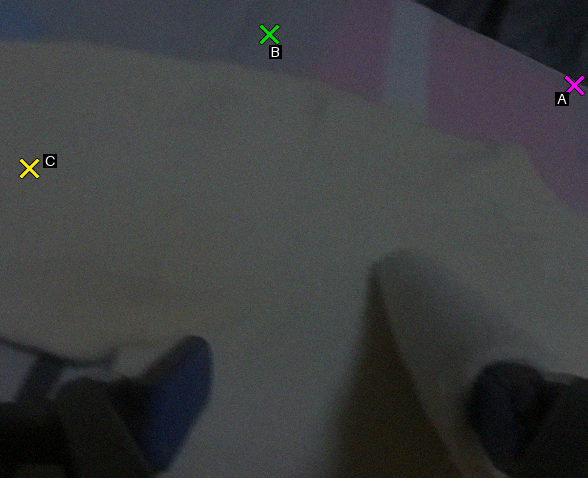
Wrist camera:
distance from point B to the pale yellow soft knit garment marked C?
I get 153 mm.
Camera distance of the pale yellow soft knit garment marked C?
Maybe 198 mm.
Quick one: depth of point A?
Approximately 391 mm.
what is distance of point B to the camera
Depth: 304 mm.
